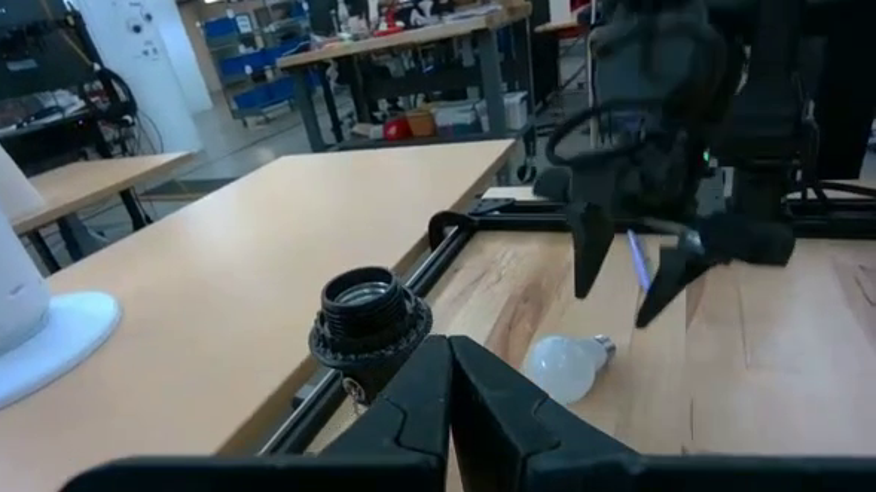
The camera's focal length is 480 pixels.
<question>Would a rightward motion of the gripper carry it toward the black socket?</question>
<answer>No</answer>
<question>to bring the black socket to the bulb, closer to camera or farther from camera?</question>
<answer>farther</answer>
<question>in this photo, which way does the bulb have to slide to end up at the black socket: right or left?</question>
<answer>left</answer>
